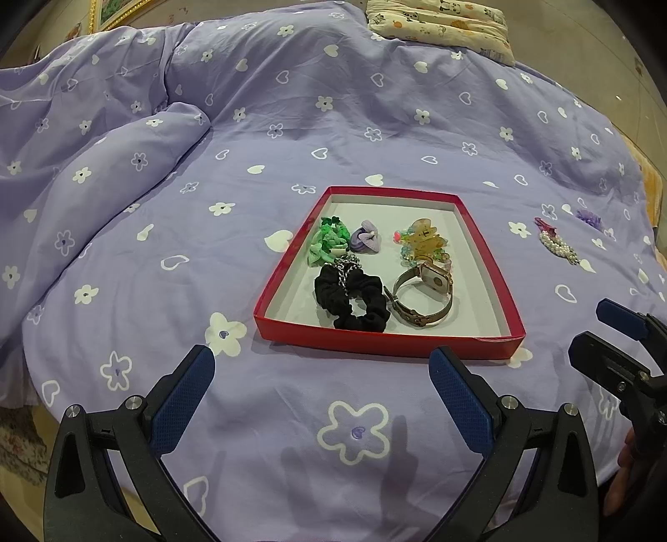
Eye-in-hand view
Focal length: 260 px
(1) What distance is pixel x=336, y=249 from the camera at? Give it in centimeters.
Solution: about 27 centimeters
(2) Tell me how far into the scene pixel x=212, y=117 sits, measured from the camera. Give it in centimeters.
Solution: about 60 centimeters
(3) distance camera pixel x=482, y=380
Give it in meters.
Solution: about 0.07 meters
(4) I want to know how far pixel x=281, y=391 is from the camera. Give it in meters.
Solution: about 0.16 meters
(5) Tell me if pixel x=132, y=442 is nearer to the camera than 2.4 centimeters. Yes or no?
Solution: no
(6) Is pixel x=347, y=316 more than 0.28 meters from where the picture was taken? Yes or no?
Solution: no
